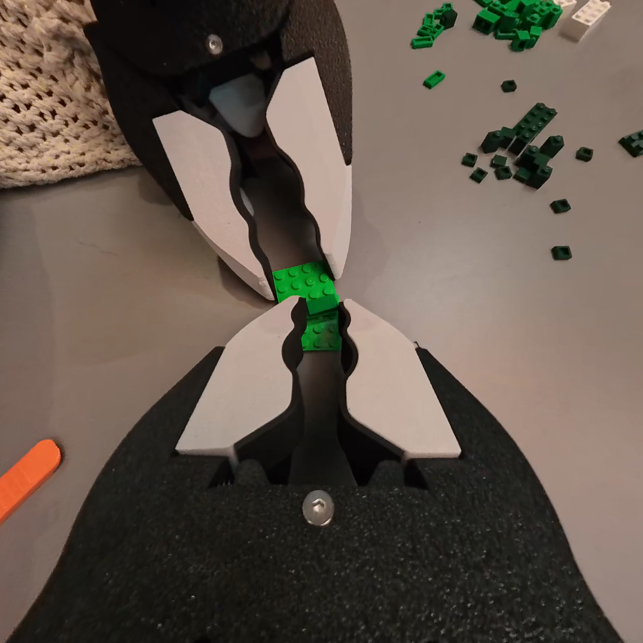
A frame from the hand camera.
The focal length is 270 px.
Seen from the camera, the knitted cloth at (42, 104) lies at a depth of 161 millimeters.
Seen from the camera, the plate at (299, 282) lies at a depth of 151 millimeters.
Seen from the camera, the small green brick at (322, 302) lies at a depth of 144 millimeters.
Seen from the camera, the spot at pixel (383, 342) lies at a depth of 97 millimeters.
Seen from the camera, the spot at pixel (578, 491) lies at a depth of 125 millimeters.
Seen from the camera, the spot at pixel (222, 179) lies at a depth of 122 millimeters.
